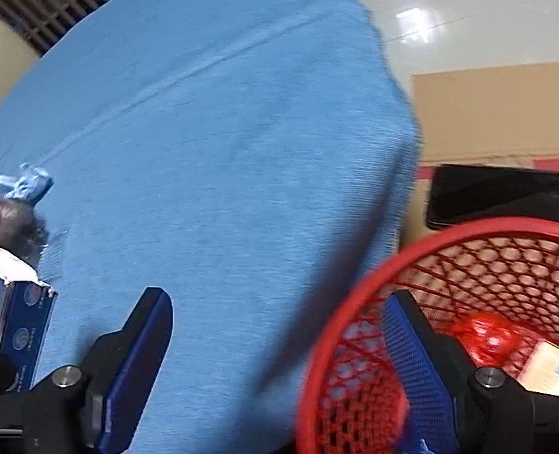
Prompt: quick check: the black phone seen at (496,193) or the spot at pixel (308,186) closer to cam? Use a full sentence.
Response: Of the two, the black phone seen at (496,193) and the spot at pixel (308,186), the one nearest the camera is the spot at pixel (308,186).

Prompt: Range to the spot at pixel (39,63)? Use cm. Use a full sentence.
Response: The z-distance from the camera to the spot at pixel (39,63) is 73.8 centimeters.

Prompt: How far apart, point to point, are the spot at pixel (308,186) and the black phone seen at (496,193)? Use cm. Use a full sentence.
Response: Measured in 3D, the distance from the spot at pixel (308,186) to the black phone seen at (496,193) is 23.2 centimeters.

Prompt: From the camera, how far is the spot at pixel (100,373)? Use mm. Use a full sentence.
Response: Measured from the camera, the spot at pixel (100,373) is 82 millimeters away.

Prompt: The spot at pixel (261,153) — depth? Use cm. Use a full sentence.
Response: The spot at pixel (261,153) sits 29.3 centimeters from the camera.

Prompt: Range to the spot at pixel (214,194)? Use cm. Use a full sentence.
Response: The distance between the lens and the spot at pixel (214,194) is 29.7 centimeters.

